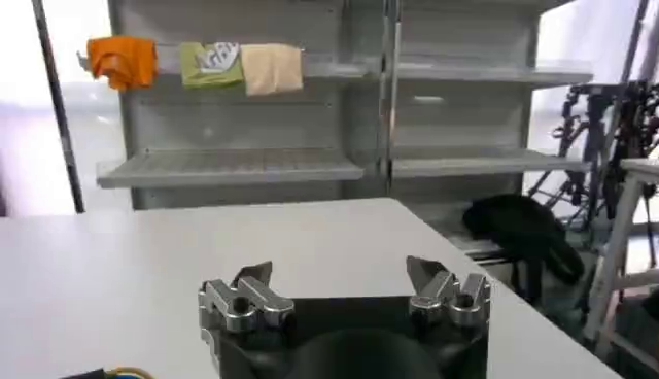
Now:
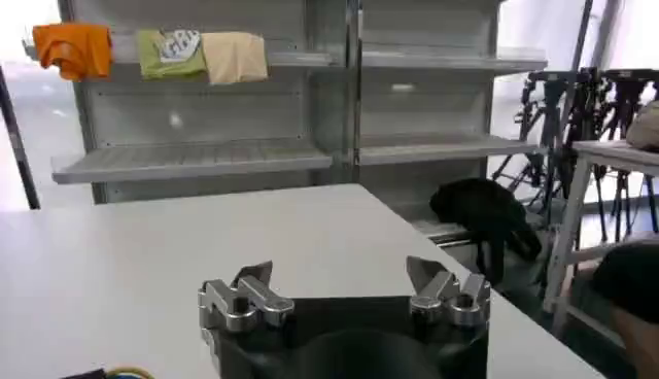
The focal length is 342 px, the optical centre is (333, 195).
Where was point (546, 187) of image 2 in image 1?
[588, 206]
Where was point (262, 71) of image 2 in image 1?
[297, 82]
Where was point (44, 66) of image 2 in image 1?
[95, 76]
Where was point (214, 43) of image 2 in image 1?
[252, 55]
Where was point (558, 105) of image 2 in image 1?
[603, 120]
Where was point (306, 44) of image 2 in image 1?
[341, 56]
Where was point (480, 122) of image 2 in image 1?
[517, 136]
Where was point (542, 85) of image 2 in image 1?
[585, 99]
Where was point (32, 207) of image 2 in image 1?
[78, 210]
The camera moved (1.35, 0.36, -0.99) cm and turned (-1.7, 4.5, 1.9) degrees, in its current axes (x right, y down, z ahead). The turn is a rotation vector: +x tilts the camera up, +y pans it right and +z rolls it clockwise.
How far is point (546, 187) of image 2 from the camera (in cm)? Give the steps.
Match in image 1: (588, 206)
Lens distortion: small
Corrected for the turn = (588, 206) rotated by (1.7, -4.5, -1.9) degrees = (548, 188)
Shift in x = 548 − 546 = 2 px, too small to triangulate
Depth by eye ≈ 165.9 cm
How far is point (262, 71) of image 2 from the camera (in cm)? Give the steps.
Match in image 1: (297, 82)
Lens distortion: small
Corrected for the turn = (297, 82) rotated by (1.7, -4.5, -1.9) degrees = (265, 71)
Shift in x = 265 − 262 = 3 px, too small to triangulate
Depth by eye ≈ 112.3 cm
